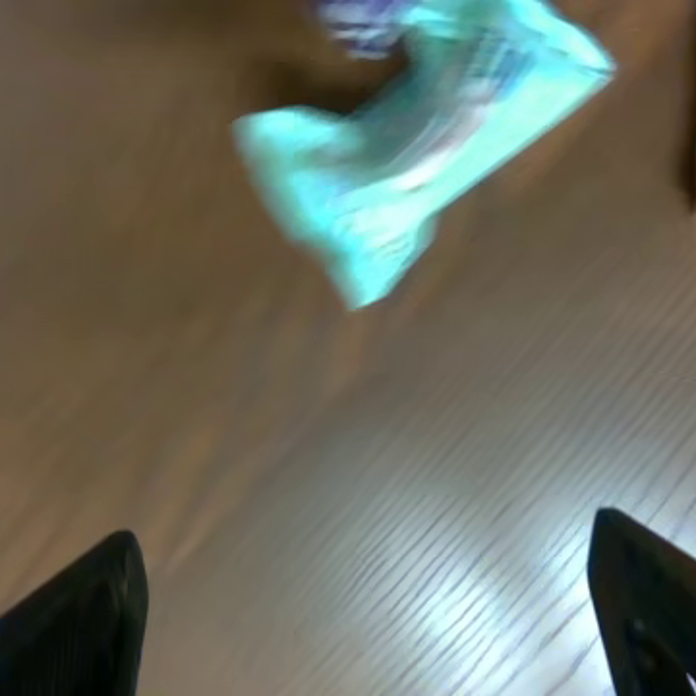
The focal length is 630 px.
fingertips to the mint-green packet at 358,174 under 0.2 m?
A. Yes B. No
A
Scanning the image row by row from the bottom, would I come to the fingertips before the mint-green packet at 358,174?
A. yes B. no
A
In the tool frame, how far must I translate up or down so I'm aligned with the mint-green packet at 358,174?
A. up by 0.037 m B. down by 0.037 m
A
